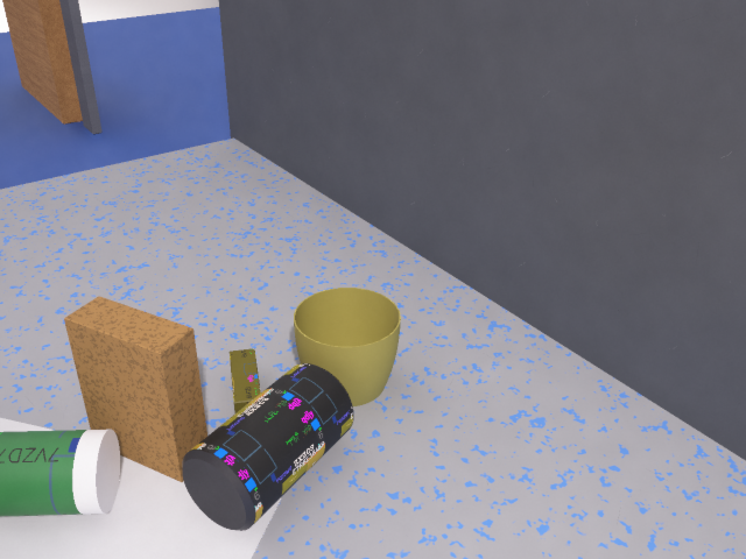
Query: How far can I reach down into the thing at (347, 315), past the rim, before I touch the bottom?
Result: Approx. 6.2 centimetres
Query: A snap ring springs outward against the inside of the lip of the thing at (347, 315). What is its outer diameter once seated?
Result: Approx. 8.7 centimetres
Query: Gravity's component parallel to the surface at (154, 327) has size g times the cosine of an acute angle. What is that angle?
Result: Approx. 90 deg
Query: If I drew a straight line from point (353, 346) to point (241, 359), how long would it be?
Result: Approx. 11.3 centimetres
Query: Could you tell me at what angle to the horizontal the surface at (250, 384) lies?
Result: Approx. 0 deg
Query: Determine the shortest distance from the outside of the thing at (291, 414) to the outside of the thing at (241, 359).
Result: Approx. 1.1 centimetres
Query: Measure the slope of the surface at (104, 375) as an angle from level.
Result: Approx. 90 deg
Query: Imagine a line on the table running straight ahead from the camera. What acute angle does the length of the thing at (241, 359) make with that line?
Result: Approx. 13 deg
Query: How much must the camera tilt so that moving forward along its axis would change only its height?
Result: Approx. 59 deg
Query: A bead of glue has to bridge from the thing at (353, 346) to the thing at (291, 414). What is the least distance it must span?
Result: Approx. 1.6 centimetres
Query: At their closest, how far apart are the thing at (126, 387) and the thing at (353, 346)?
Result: Approx. 9.4 centimetres
